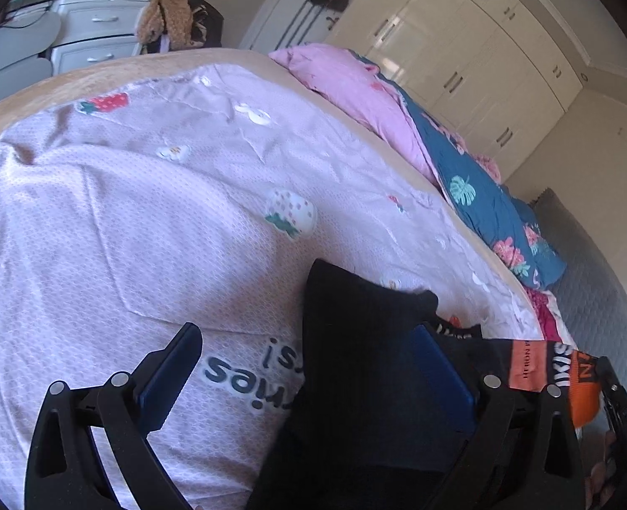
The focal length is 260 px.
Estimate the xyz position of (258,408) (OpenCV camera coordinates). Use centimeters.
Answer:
(-3.6, 10.1, 14.6)

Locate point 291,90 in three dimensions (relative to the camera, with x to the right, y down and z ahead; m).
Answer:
(-0.041, -0.321, 0.432)

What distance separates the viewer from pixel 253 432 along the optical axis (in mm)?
133

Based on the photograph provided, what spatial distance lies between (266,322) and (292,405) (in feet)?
0.21

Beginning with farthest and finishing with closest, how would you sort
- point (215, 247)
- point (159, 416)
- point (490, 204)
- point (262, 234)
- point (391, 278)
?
point (490, 204) → point (391, 278) → point (262, 234) → point (215, 247) → point (159, 416)

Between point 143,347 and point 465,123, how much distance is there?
2.85 m

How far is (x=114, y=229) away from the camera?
15.1 cm

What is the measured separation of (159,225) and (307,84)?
3.187 ft

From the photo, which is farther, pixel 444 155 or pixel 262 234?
pixel 444 155

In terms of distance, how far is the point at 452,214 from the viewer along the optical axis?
31.91 inches

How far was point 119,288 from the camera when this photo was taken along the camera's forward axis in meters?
0.14

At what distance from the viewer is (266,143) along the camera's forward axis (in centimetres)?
34.3

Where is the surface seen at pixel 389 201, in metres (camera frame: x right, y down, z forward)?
(0.133, -0.093, 0.433)

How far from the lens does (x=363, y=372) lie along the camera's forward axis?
191 millimetres

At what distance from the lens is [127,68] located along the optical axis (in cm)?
29.6

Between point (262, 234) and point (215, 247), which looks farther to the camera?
point (262, 234)

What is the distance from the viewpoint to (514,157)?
6.747 feet

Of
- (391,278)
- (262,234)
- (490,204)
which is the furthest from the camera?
(490,204)

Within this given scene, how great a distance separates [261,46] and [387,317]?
3.38 m

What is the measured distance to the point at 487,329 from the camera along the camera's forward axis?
417 millimetres

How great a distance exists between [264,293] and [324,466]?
0.456 feet

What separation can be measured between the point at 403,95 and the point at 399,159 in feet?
1.17

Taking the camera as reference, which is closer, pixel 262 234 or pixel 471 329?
pixel 262 234
